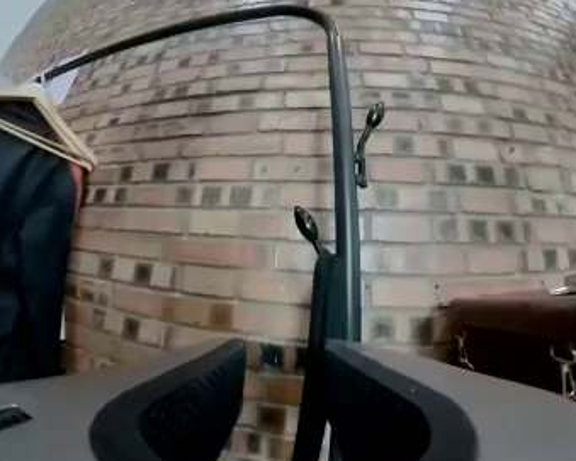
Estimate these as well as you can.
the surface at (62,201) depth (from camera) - 51.6 cm
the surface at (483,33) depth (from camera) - 55.5 cm
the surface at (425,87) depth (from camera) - 53.5 cm
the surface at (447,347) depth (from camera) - 41.4 cm
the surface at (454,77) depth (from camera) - 53.2 cm
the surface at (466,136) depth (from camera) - 49.5 cm
